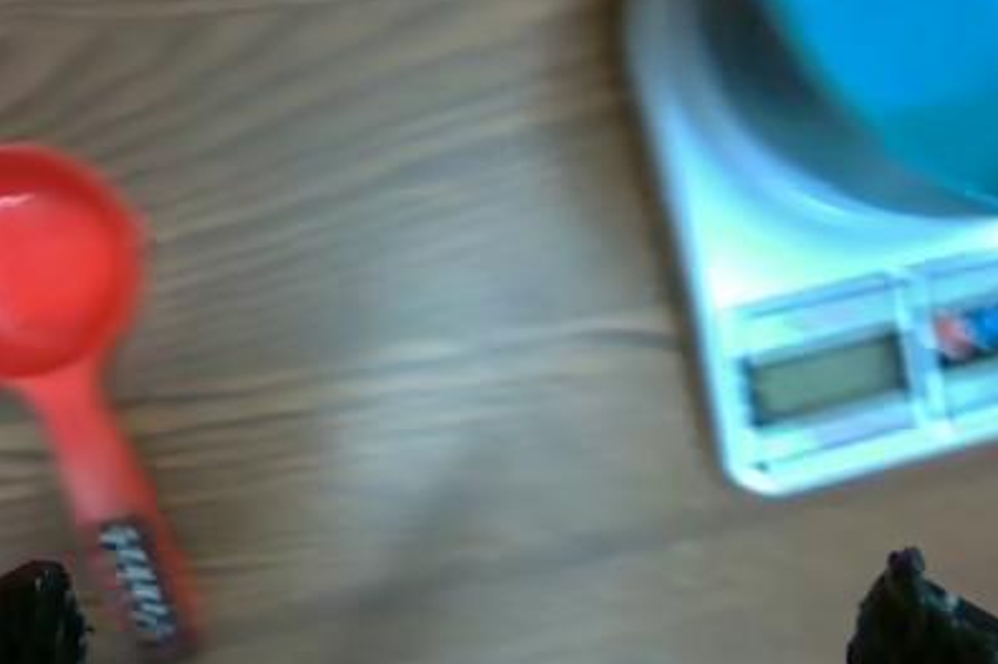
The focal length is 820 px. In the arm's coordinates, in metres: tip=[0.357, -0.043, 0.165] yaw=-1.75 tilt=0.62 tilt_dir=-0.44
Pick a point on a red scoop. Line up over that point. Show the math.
Red scoop: pixel (18, 278)
Going straight down, the gripper lands at: (381, 499)
Offset right in the picture: about -0.108 m
Offset up in the picture: about 0.064 m
Picture right, in the arm's axes = (cos(yaw), sin(yaw)) = (cos(-1.75), sin(-1.75)) = (-0.178, -0.984)
Picture up, in the arm's axes = (-sin(yaw), cos(yaw)) = (0.984, -0.178)
Move = offset right * picture right + offset up * picture up = -0.108 * (-0.178, -0.984) + 0.064 * (0.984, -0.178) = (0.082, 0.095) m
New position = tip + move = (0.357, -0.043) + (0.082, 0.095) = (0.439, 0.052) m
Length of the move = sqrt(0.082^2 + 0.095^2) = 0.125 m
Lined up before the move (within 0.02 m)? 0.125 >= 0.02, so no
